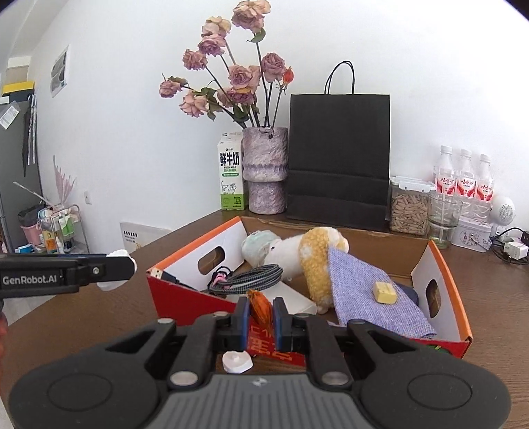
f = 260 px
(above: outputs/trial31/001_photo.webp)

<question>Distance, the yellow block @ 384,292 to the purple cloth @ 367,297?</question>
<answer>1.9 cm</answer>
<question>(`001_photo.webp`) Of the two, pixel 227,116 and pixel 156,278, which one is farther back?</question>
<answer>pixel 227,116</answer>
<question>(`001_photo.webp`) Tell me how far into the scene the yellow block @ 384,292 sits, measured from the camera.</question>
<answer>23.1 cm</answer>
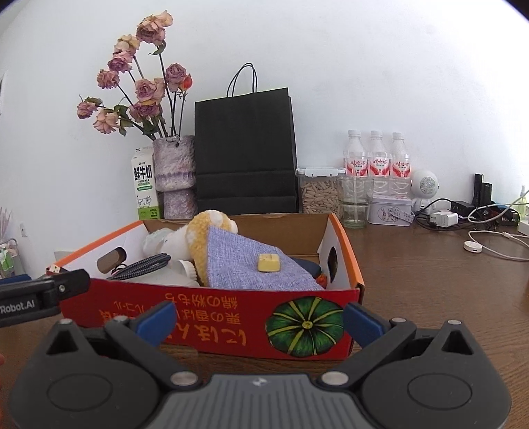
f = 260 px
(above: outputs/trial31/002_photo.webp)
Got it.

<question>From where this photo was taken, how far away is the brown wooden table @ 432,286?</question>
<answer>27.2 cm</answer>
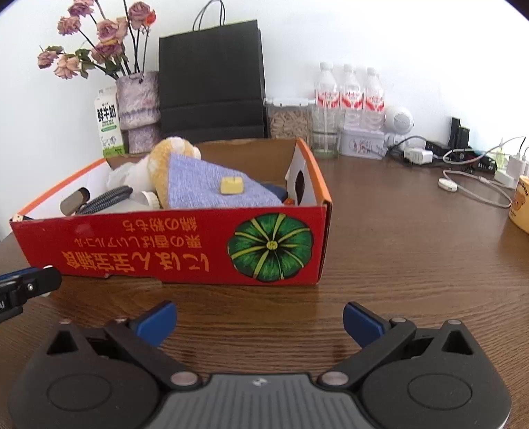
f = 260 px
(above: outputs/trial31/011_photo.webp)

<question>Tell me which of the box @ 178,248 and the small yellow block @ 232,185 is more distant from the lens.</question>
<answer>the small yellow block</answer>
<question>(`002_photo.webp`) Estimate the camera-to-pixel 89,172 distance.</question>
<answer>84.6 cm</answer>
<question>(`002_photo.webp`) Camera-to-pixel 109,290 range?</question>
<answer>19.1 cm</answer>
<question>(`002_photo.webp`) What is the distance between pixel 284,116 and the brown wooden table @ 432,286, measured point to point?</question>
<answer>46.5 cm</answer>
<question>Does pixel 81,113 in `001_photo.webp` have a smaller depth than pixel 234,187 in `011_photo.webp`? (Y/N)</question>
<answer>N</answer>
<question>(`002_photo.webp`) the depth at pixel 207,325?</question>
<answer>18.4 cm</answer>
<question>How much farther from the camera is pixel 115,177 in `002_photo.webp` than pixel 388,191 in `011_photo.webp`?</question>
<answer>45.5 cm</answer>
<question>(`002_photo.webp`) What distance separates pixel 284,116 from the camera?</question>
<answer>56.6 cm</answer>
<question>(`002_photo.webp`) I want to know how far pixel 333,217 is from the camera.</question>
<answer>34.1 cm</answer>
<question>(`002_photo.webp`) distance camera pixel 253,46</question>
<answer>63.8 cm</answer>
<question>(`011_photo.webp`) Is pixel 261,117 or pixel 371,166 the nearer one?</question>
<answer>pixel 371,166</answer>
